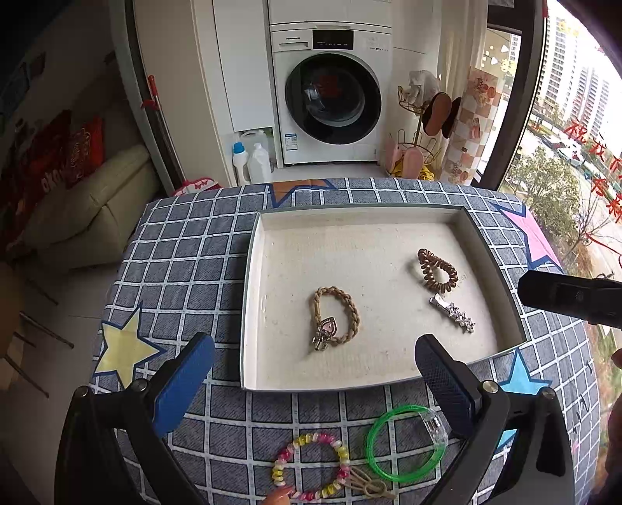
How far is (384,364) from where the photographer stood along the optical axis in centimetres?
20.9

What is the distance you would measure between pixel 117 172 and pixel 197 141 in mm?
387

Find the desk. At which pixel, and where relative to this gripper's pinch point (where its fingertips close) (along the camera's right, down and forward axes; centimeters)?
(187, 256), offset (-17.4, -4.7, 16.8)

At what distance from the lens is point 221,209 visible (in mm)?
350

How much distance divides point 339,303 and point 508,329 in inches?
8.16

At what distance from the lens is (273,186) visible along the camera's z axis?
0.372 meters

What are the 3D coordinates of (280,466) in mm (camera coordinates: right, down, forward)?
(-28, 171, 150)

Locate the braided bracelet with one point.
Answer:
[335, 316]

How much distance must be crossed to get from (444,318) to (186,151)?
1.117 meters

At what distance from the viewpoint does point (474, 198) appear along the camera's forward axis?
0.354m

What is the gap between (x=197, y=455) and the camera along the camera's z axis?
0.512ft

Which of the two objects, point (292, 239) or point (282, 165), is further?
point (282, 165)

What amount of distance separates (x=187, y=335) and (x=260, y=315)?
8.9 centimetres

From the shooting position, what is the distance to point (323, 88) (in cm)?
92.8

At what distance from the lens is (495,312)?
8.95 inches

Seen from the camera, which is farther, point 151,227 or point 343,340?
point 151,227

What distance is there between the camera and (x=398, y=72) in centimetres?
90.0

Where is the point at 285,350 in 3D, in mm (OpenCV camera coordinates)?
(-27, 82, 222)

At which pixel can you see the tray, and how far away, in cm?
[249, 295], 23.5 cm

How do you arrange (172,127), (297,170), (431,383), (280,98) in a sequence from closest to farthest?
(431,383), (172,127), (280,98), (297,170)
